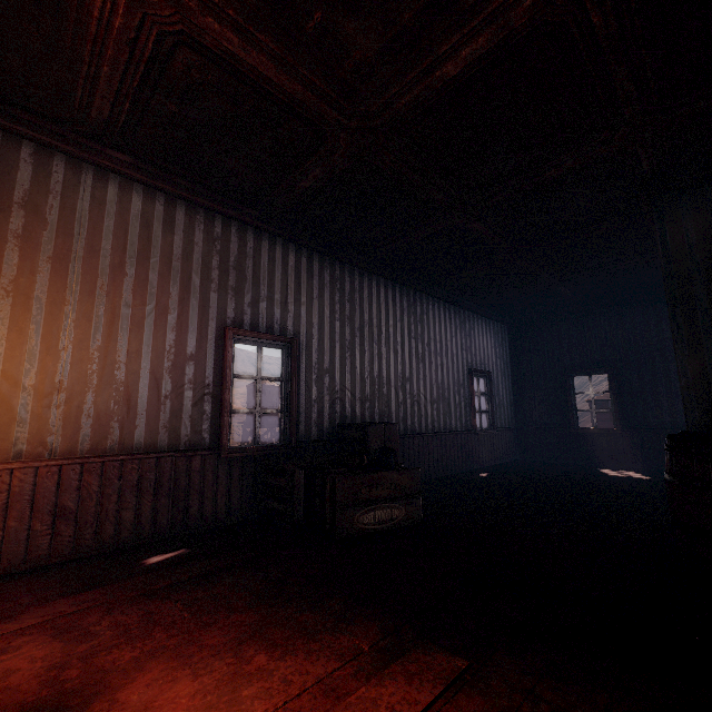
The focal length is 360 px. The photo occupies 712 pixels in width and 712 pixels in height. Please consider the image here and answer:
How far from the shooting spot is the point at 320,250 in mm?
5555

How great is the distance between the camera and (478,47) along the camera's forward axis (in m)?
2.69

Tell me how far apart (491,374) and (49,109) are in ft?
29.5

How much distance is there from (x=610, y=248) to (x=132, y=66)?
687cm

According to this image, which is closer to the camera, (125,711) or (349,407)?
(125,711)

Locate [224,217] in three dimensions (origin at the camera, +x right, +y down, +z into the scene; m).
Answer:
(-1.69, -1.78, 4.57)

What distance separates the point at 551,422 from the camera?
9.30 m

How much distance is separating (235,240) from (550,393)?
28.2ft

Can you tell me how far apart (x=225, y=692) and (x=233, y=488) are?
272cm

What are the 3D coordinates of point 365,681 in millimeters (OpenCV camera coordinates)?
(44, 1504, 1646)

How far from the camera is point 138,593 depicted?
2.49m

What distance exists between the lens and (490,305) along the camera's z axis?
908cm

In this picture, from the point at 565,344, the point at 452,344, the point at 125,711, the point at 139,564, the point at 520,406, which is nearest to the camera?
the point at 125,711

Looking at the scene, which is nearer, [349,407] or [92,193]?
[92,193]

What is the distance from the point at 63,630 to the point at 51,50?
3.99m

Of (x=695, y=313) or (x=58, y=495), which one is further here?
(x=695, y=313)

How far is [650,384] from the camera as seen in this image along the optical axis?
7.95 meters

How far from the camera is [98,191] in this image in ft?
11.9

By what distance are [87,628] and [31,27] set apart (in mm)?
4015

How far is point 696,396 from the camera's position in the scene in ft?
12.5

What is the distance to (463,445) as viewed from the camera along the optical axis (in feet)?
25.7

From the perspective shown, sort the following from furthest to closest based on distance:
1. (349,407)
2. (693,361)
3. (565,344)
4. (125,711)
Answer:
(565,344), (349,407), (693,361), (125,711)

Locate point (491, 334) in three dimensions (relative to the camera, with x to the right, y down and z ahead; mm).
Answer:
(3649, -586, 9609)
